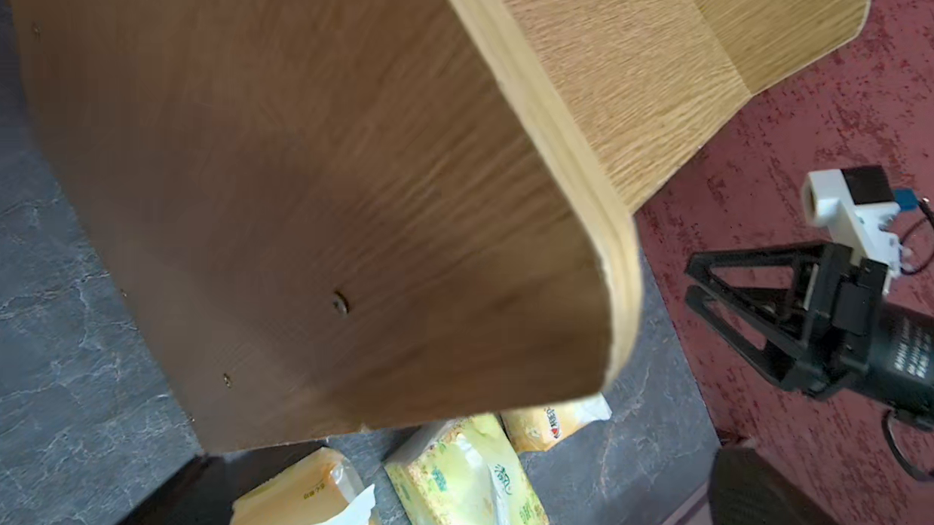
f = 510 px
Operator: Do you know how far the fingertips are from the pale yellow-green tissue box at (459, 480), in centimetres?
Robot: 35.7
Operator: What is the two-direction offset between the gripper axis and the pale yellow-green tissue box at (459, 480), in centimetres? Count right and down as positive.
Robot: -1.0, 29.3
